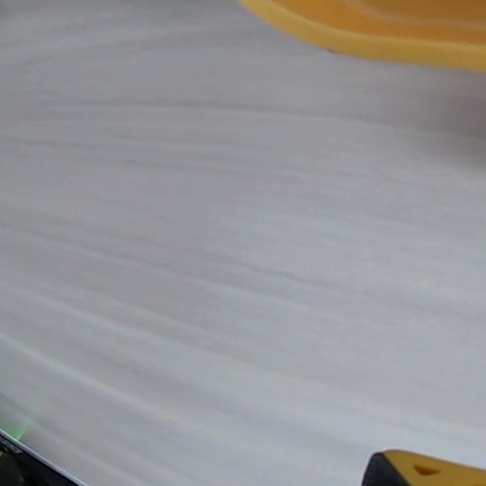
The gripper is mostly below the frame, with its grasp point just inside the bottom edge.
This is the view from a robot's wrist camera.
(1) gripper has to go left to reach the yellow container seen at (x=427, y=17)? Yes or no?
Solution: No.
(2) How far does the TCP still need to travel forward to reach the level of the yellow container seen at (x=427, y=17) in millimeters?
Solution: ~93 mm.
